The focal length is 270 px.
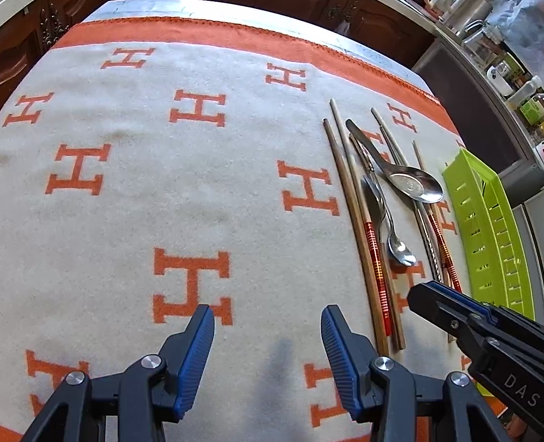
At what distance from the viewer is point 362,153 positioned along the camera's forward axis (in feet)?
0.793

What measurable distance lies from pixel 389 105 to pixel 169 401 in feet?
1.295

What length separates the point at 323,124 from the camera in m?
0.248

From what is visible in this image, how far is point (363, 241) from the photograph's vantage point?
0.196m

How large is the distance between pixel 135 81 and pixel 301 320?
0.246m

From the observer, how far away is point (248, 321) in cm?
14.7

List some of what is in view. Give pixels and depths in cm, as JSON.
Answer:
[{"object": "tray", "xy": [491, 246], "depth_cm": 21.2}, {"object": "utensils", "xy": [374, 229], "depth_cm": 20.7}]

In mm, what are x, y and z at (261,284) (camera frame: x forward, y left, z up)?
(160, 7, -39)

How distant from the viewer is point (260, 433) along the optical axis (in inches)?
4.64

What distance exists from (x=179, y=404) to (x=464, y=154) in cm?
35.9

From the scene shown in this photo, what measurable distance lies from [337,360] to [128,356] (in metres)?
0.108

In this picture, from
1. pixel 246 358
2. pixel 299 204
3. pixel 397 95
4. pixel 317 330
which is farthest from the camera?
pixel 397 95

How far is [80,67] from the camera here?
191mm

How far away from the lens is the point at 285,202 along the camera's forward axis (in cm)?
19.2

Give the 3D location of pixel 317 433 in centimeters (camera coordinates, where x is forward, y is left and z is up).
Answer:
(12.6, -3.0, -13.2)

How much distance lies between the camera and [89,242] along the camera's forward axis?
0.134 meters

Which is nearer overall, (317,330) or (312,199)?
(317,330)

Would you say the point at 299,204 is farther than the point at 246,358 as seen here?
Yes
